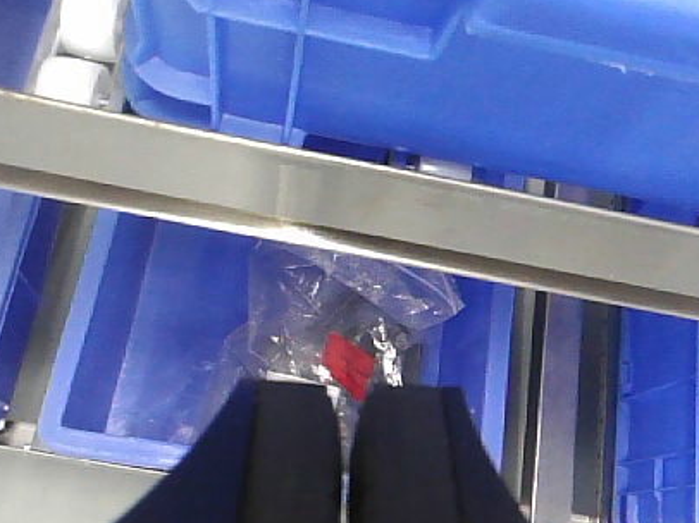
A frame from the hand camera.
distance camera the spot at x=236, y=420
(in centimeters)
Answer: 10.4cm
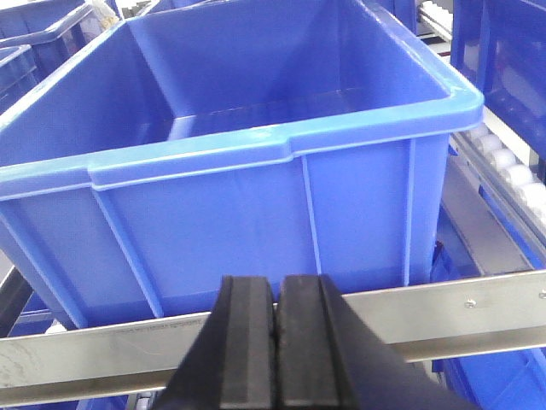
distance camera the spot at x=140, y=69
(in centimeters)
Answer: 66.2cm
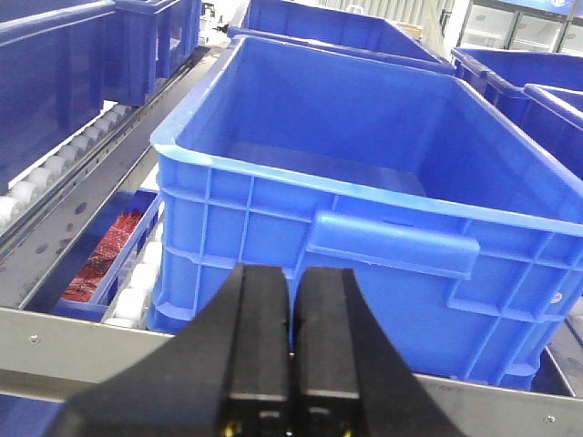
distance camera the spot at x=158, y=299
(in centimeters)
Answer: 34.9cm
